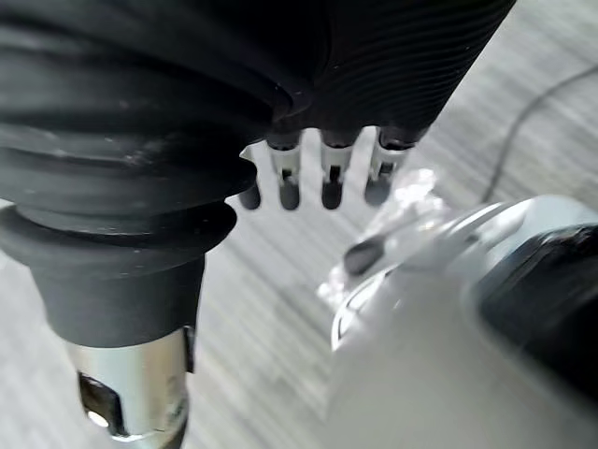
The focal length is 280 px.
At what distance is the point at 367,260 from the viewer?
0.580 metres

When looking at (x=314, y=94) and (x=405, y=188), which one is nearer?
(x=314, y=94)

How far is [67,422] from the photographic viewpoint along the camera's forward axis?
2.401 feet

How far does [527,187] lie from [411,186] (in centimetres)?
21.3

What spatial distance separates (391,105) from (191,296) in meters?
0.086

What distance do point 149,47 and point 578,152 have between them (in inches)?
29.76

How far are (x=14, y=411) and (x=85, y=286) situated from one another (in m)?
1.124

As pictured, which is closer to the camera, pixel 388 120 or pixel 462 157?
pixel 388 120

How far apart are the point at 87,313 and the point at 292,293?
1.800ft

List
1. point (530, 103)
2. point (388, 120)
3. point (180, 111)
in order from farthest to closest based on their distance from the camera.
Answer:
1. point (530, 103)
2. point (388, 120)
3. point (180, 111)

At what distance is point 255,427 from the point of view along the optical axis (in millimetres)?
621

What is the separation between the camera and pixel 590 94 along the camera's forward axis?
1.720 ft

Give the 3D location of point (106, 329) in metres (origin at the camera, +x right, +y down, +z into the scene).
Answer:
(-0.045, 0.023, 0.069)

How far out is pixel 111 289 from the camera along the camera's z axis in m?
0.064

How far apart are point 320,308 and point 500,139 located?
1.586 feet

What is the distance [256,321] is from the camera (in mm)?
615

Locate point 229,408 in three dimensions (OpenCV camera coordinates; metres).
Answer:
(-0.139, 0.384, 0.630)

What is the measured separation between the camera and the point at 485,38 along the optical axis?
7.3 cm

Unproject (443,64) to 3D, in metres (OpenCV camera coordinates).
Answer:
(0.041, -0.047, 0.077)

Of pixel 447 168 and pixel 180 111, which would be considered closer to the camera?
pixel 180 111

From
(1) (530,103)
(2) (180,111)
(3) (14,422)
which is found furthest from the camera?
(3) (14,422)

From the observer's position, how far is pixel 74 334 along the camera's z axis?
69 mm

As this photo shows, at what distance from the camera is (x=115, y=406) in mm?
77
